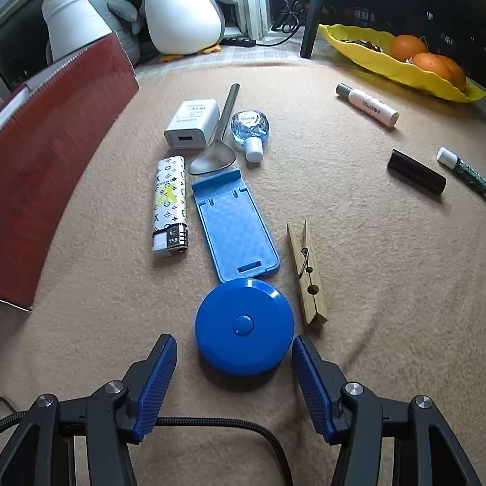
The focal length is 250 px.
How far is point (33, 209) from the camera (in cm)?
14.1
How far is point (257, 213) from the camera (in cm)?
15.2
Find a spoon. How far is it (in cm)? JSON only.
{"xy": [217, 155], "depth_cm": 17.3}
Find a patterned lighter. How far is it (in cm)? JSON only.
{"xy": [170, 219], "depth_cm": 15.1}
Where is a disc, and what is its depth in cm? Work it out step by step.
Location: (244, 325)
Edges: (195, 327), (294, 327)
Size in the image = 294 - 195 = 99 px
Physical size ≈ 4.8 cm
Depth = focal length · physical size / size in the image = 250 · 4.8 / 99 = 12.1 cm
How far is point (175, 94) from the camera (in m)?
0.23
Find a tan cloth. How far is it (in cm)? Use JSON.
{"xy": [439, 292], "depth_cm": 12.2}
